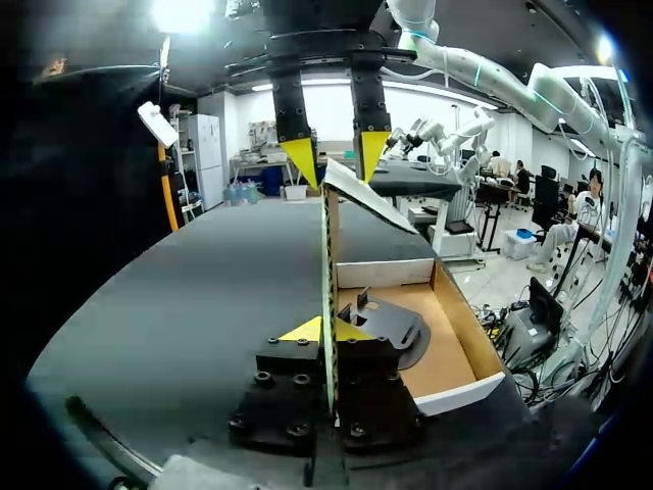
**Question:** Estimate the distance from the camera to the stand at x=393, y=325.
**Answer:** 0.20 m

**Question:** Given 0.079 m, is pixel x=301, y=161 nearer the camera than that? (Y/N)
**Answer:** N

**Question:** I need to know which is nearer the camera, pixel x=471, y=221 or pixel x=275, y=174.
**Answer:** pixel x=471, y=221

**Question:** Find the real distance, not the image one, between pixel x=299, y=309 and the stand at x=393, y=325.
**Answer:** 0.12 m

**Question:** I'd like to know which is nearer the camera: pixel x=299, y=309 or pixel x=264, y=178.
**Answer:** pixel x=299, y=309

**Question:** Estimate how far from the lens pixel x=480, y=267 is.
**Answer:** 1.65 m

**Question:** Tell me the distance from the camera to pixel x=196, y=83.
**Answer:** 3.05 m

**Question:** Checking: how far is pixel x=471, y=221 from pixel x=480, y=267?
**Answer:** 0.47 m

